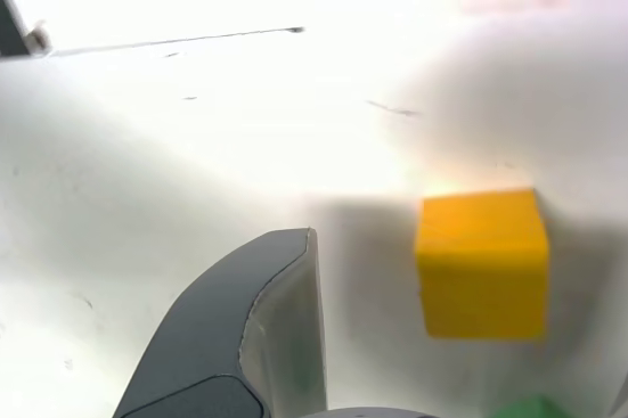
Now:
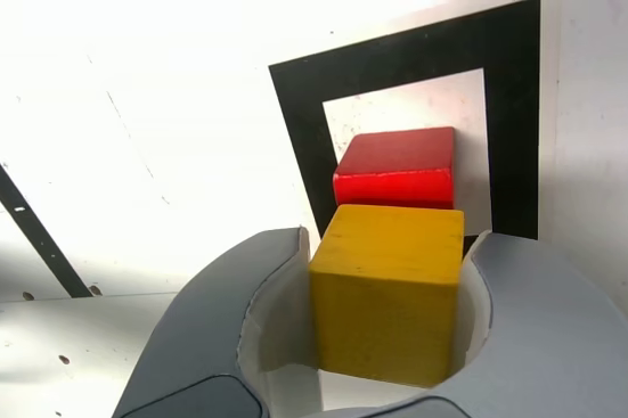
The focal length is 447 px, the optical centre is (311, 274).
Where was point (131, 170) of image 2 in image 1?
out of view
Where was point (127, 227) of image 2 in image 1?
out of view
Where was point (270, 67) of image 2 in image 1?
out of view
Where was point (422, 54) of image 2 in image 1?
out of view
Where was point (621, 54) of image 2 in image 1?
out of view
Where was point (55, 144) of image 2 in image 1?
out of view
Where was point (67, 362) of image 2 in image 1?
out of view
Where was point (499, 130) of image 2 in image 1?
out of view
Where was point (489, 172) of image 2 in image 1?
out of view
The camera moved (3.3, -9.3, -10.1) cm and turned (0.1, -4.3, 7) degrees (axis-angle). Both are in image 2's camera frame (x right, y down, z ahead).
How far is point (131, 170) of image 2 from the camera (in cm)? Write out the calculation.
Same point in image 1: out of view, so can't triangulate
Depth ≈ 22.4 cm
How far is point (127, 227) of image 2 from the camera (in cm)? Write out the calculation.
Same point in image 1: out of view, so can't triangulate
Depth ≈ 24.9 cm
